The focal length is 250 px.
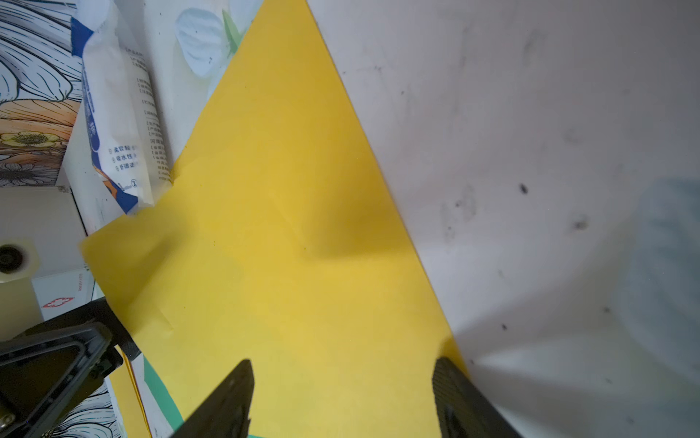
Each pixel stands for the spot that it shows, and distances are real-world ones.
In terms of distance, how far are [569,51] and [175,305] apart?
0.30 meters

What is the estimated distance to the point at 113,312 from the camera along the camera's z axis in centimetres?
23.0

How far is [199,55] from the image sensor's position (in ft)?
0.55

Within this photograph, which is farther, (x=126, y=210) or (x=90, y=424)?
(x=90, y=424)

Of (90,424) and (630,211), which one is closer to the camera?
(630,211)

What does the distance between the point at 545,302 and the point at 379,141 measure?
8.0 centimetres

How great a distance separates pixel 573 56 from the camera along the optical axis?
67 millimetres

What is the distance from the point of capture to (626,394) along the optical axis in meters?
0.07

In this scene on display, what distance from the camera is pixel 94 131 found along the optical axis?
0.637 ft

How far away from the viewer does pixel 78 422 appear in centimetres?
57.6

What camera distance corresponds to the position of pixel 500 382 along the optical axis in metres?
0.09

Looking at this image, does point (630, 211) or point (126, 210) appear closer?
point (630, 211)

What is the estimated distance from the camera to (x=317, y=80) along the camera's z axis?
115mm

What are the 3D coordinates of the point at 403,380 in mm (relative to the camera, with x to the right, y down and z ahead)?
(28, 67, 117)

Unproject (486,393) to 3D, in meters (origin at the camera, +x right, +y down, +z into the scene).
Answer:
(0.056, 0.061, 0.097)

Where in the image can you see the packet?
[114,114]

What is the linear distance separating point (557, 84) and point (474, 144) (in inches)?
0.95

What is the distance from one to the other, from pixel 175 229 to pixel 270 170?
135 mm
